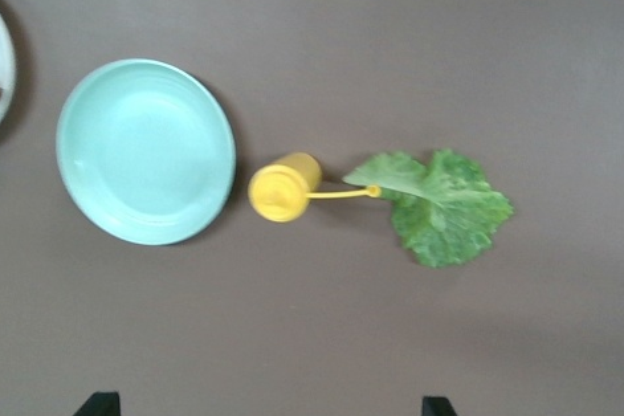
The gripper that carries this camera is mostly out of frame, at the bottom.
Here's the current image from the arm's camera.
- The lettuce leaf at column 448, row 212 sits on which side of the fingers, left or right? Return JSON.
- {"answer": "right"}
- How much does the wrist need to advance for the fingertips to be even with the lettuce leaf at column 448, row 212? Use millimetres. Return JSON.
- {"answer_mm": 369}
